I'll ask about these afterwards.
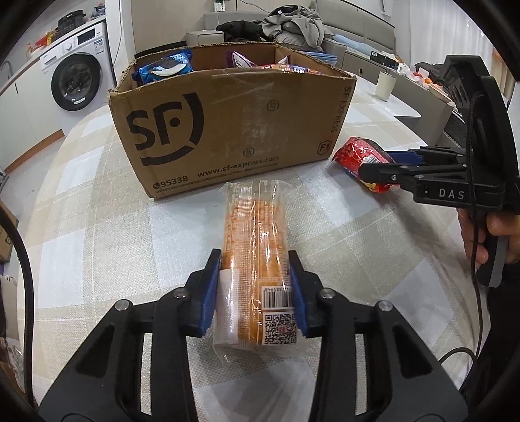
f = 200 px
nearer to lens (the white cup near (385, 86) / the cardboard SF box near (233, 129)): cardboard SF box
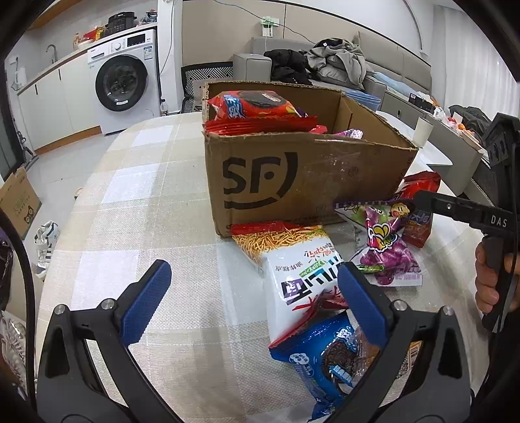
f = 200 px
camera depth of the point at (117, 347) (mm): 40
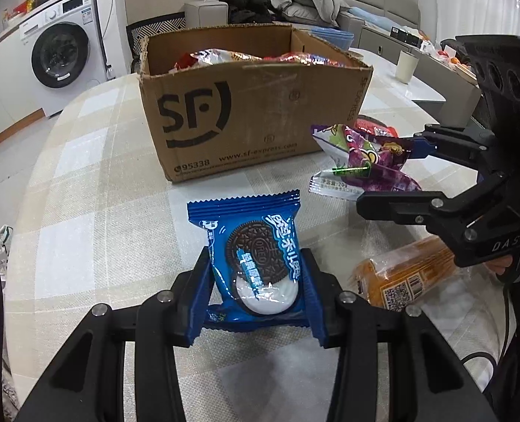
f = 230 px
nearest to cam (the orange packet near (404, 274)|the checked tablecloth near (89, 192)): orange packet
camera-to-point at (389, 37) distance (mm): 1274
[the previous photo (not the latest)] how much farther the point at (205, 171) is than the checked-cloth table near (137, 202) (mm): 55
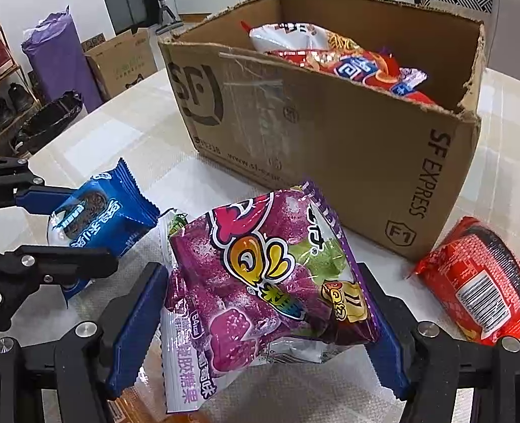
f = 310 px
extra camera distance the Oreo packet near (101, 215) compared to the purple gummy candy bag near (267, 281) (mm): 51
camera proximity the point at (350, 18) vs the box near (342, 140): box near (342, 140)
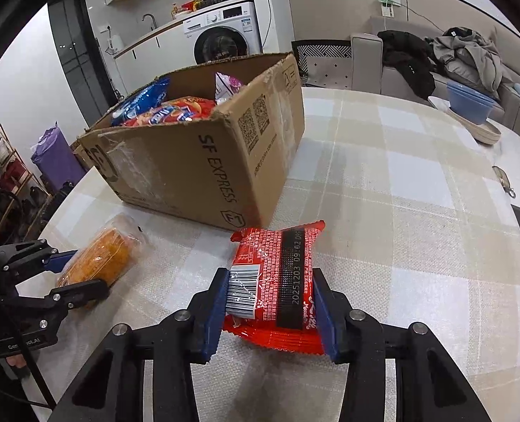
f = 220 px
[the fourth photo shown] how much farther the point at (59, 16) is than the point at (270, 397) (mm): 892
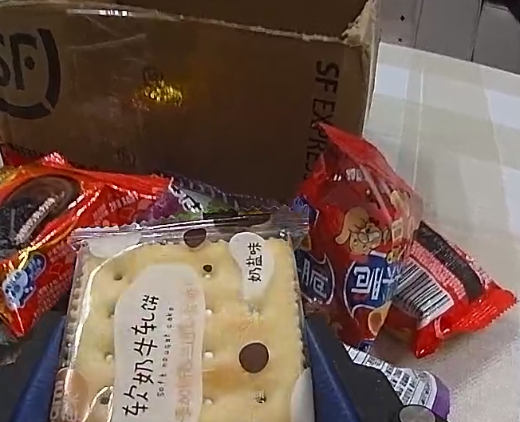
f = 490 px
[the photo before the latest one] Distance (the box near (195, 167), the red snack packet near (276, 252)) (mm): 68
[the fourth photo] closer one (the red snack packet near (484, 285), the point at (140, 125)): red snack packet near (484, 285)
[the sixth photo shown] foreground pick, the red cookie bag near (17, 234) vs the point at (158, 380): point at (158, 380)
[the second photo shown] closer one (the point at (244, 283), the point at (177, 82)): point at (244, 283)
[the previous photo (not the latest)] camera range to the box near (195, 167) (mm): 123
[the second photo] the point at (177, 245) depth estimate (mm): 212
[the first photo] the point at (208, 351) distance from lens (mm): 123
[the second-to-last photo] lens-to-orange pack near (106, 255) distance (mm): 145
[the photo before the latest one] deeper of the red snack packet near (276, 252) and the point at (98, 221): point at (98, 221)
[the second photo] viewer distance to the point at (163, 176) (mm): 301
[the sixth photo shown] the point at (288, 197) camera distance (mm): 200
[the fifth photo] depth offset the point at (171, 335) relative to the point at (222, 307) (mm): -31
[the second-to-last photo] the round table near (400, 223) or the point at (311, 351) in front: point at (311, 351)
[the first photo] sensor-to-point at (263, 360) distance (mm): 120
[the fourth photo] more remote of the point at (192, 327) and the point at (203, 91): point at (203, 91)
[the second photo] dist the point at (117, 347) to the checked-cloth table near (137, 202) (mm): 256
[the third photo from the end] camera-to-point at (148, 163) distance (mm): 273
